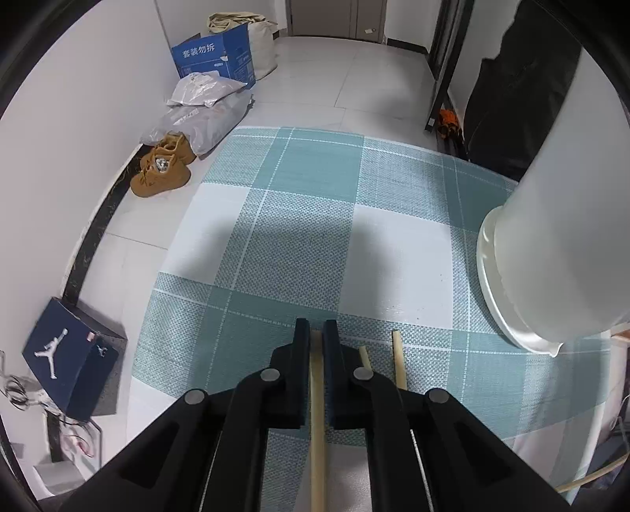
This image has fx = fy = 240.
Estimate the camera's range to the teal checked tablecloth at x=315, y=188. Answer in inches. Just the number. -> 6.3
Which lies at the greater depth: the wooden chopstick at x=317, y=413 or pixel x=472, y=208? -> pixel x=472, y=208
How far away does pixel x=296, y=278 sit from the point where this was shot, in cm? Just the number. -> 13.7
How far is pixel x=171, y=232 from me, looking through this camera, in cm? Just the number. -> 64.0
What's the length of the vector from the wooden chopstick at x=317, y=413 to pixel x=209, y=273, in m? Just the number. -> 0.100
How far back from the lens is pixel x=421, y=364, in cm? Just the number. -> 11.7
